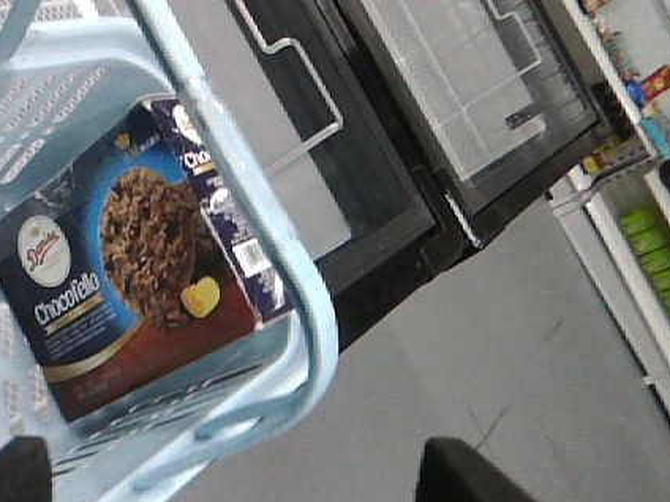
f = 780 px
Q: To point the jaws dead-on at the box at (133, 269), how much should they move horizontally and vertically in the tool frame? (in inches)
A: Left: 2.0 in / down: 2.5 in.
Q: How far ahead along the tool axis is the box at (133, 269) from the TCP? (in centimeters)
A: 27.7 cm.
